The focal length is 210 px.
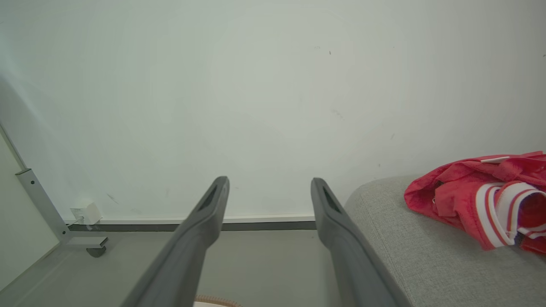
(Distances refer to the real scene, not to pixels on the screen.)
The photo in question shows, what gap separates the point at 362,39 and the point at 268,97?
0.282 metres

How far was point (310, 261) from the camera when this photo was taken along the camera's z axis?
67.9cm

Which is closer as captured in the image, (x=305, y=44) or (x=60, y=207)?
(x=305, y=44)

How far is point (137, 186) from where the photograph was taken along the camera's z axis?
804mm

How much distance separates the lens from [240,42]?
1.816 ft

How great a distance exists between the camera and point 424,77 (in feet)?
1.769

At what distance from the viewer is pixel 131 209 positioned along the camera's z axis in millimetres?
864

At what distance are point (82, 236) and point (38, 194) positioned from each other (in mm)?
268

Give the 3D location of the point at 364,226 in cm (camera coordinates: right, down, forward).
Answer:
(15.8, 9.9, 36.3)

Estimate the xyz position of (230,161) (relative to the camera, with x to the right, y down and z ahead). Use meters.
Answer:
(-0.144, -0.028, 0.714)

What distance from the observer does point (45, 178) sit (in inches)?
33.32

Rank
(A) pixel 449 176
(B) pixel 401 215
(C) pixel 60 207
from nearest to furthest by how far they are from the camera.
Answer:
(A) pixel 449 176 < (B) pixel 401 215 < (C) pixel 60 207

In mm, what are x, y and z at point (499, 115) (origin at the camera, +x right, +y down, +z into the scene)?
(627, -149, 551)

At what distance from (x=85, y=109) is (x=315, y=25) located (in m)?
0.780

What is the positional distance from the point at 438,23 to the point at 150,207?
1.095 m

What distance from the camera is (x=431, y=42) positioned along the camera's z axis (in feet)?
1.650

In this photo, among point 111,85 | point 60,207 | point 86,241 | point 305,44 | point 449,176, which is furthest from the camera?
point 60,207

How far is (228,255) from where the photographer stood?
0.743 m

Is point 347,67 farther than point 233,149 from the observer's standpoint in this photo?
No

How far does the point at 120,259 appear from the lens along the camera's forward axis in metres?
0.777

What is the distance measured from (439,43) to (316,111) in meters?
0.337

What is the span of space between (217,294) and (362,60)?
0.767 meters

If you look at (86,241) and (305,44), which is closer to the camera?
(305,44)
